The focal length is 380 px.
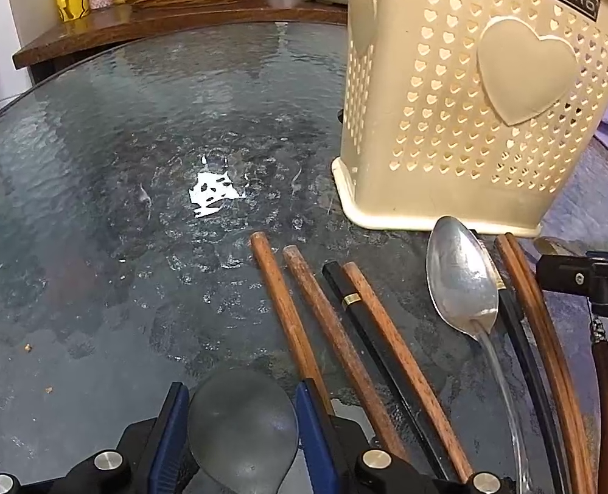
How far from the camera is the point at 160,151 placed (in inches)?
9.04

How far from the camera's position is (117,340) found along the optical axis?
0.438ft

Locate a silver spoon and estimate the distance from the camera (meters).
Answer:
(461,281), 0.150 meters

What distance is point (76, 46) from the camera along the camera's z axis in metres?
0.566

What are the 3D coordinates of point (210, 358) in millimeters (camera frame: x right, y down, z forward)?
(-35, 42, 134)

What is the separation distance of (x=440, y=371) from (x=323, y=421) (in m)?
0.069

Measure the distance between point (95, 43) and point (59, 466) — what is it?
0.755 m

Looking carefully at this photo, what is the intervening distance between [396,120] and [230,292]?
10.1cm

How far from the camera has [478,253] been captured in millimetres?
153

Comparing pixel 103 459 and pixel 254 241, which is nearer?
pixel 103 459

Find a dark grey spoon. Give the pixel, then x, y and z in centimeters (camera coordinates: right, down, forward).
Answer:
(245, 433), at (-1.8, 6.0, 10.9)

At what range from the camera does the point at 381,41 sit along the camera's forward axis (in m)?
0.124

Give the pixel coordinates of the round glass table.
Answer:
(99, 202)

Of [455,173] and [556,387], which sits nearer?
[556,387]

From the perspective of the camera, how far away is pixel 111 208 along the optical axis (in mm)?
188

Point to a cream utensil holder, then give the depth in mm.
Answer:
(470,86), 133 mm

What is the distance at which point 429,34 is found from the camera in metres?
0.117

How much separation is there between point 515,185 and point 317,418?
0.519 ft

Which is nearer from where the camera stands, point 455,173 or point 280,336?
point 280,336

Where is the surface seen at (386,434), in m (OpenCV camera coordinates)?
(0.030, 0.062, 0.113)

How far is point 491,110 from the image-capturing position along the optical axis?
14.1 cm

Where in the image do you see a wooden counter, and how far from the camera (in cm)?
[184, 16], 59.4 cm
